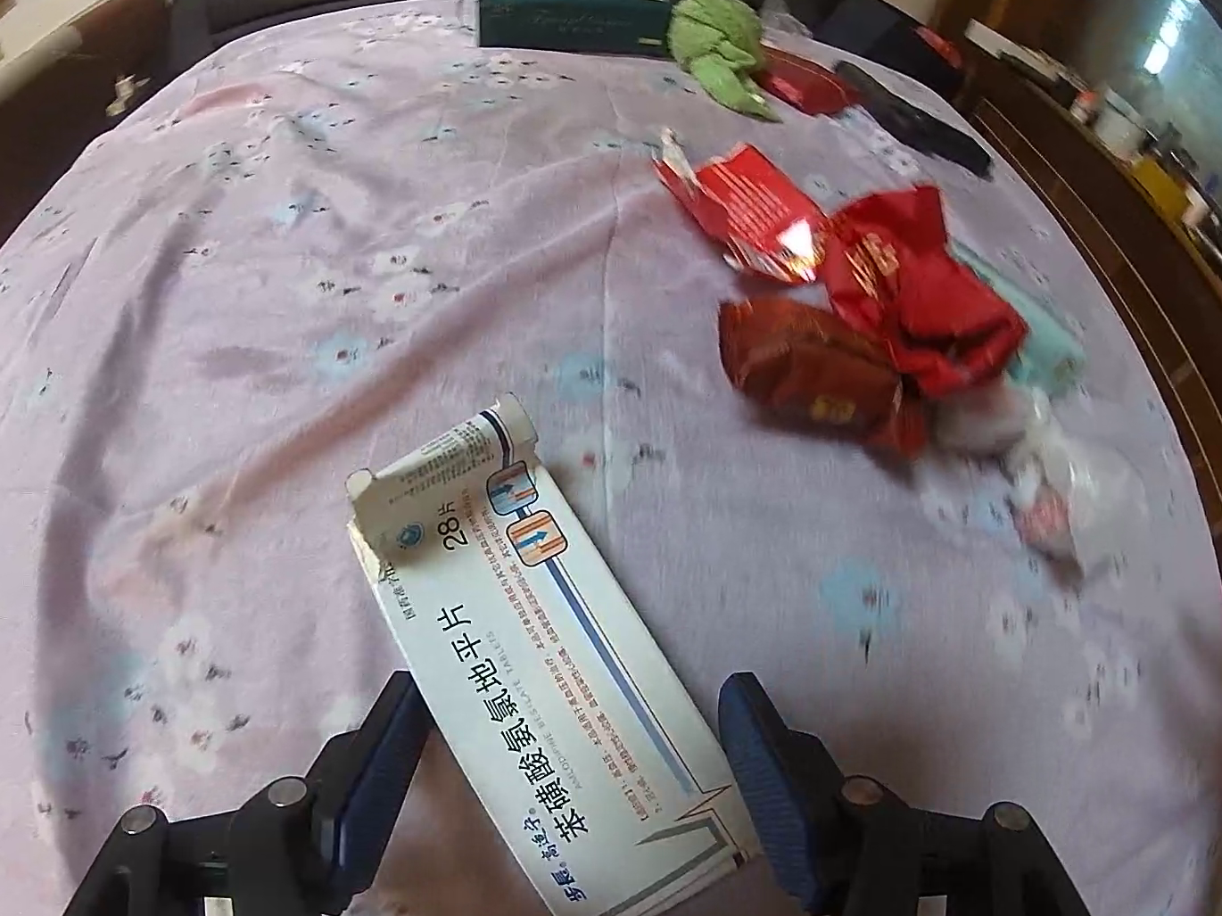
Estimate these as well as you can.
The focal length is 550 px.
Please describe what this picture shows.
A gripper is positioned around a white medicine box on a pale purple floral cloth, with red and brown wrappers and other items lying further back.
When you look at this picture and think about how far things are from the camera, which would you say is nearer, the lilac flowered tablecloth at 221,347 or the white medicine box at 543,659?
the white medicine box
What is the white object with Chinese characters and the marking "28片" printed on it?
It is a box of amlodipine besylate tablets.
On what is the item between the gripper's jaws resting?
On a floral cloth
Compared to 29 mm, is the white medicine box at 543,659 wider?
yes
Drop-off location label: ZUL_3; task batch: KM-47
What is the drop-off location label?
The drop-off location label is ZUL_3.
